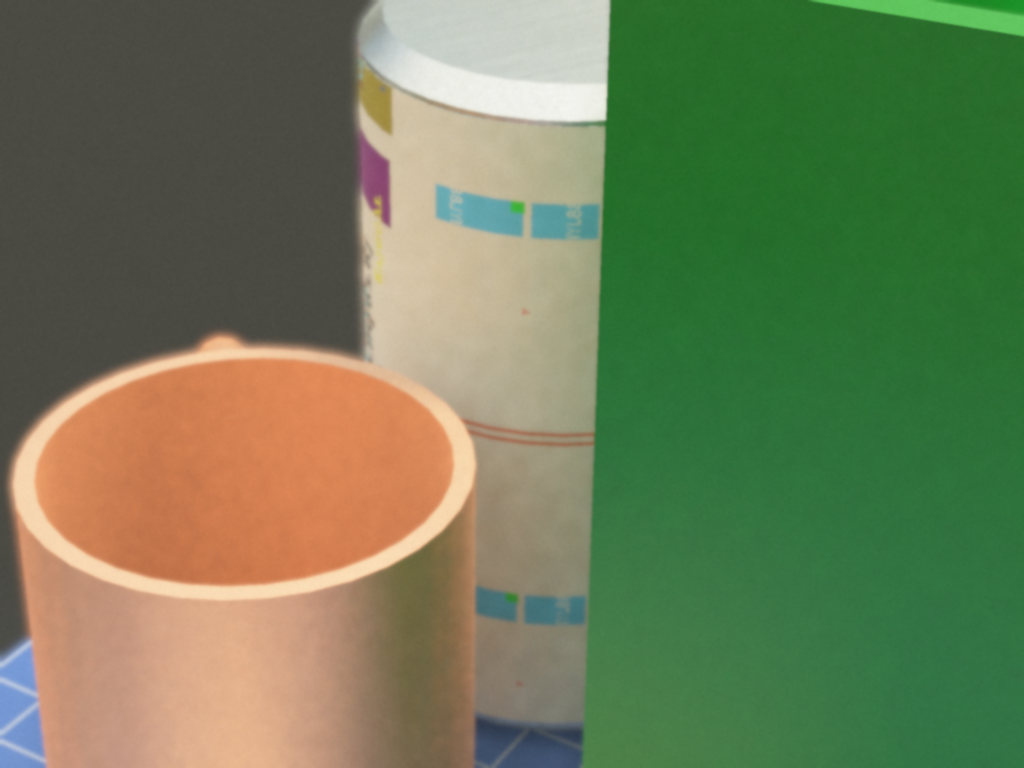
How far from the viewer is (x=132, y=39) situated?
3002 mm

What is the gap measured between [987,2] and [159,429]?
0.573ft

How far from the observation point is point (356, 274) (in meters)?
2.459

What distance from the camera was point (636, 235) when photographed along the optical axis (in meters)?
0.262

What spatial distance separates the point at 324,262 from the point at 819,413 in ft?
7.331

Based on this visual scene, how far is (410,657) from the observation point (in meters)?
0.324

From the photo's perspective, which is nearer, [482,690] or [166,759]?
[166,759]

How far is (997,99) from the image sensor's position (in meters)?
0.237

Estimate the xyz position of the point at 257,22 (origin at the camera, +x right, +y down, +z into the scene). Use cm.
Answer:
(-33.7, -47.9, 305.6)

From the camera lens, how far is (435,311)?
14.25 inches

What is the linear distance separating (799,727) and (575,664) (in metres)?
0.106

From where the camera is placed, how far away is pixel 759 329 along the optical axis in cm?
26.1

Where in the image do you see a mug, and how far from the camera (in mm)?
(249, 513), 374 mm

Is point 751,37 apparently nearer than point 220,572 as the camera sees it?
Yes

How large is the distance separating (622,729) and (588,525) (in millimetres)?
80

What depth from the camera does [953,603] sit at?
26.8 centimetres

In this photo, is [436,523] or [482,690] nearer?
[436,523]

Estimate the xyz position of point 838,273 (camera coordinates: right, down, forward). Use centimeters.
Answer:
(3.6, -1.2, 25.4)
